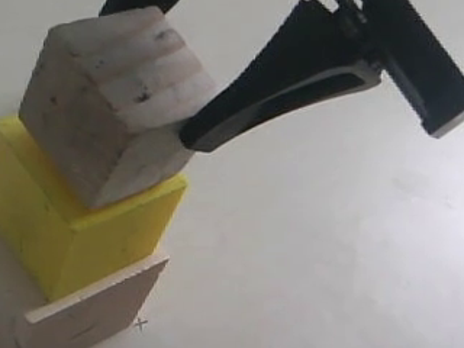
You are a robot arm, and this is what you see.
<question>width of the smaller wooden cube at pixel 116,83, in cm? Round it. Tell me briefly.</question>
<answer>It measures about 7 cm.</answer>
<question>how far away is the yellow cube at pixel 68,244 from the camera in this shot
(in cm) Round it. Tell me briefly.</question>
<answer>I'd say 28 cm.</answer>
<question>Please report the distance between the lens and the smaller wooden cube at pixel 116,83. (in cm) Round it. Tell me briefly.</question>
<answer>The depth is 25 cm.</answer>
